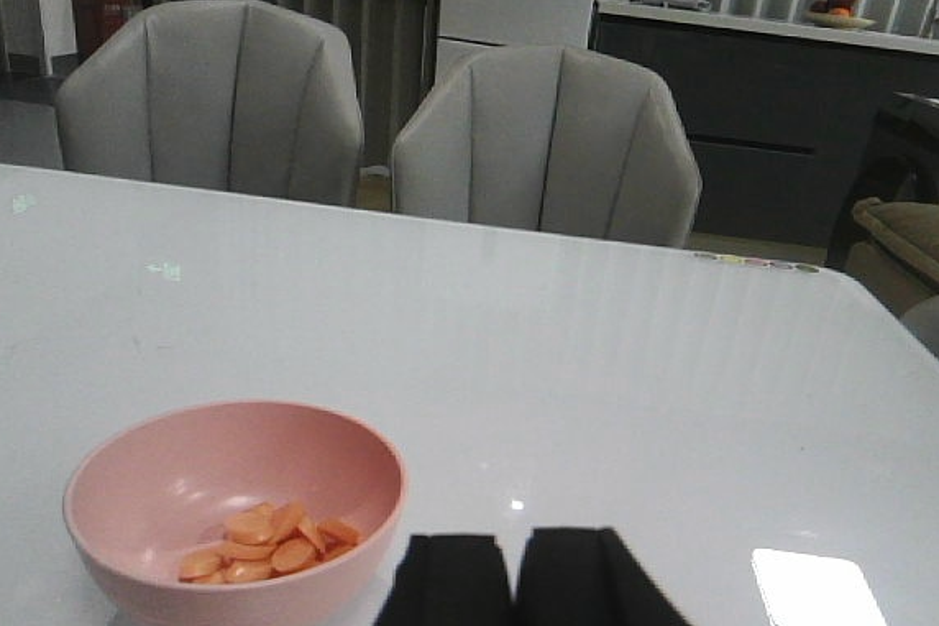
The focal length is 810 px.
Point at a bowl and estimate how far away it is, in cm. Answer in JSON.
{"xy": [155, 493], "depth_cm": 37.0}
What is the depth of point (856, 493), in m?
0.50
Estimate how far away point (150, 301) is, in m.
0.63
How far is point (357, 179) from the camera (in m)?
1.27
